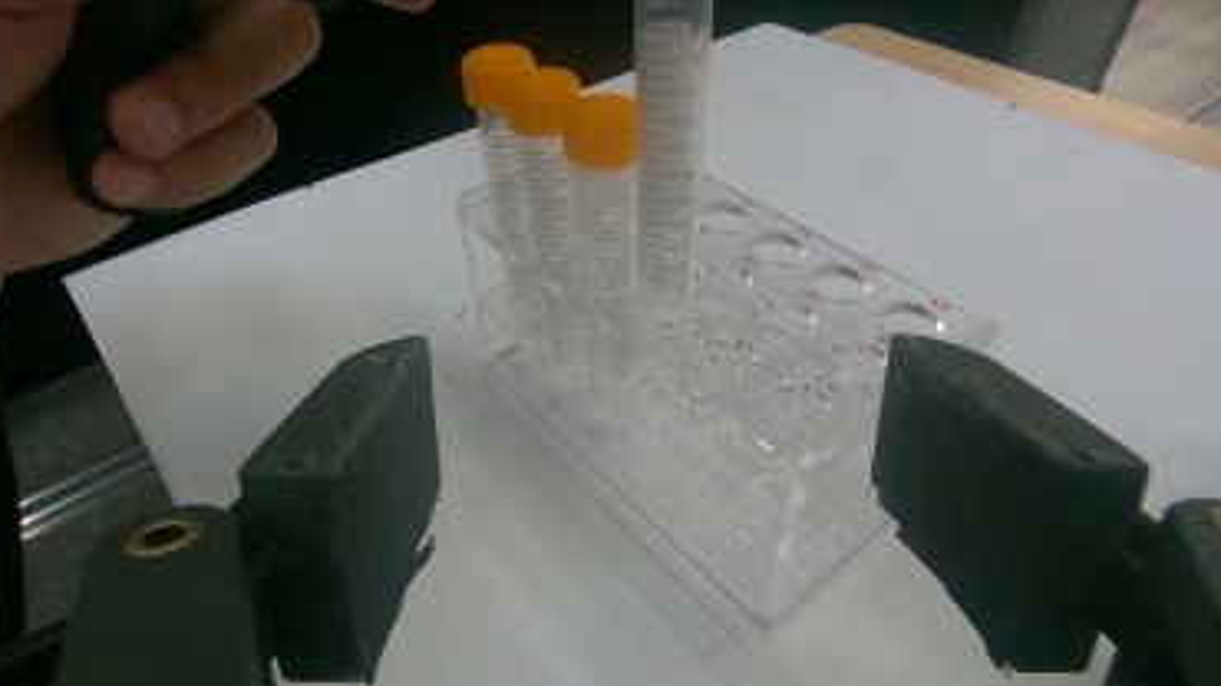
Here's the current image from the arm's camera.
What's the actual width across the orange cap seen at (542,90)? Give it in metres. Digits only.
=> 0.017
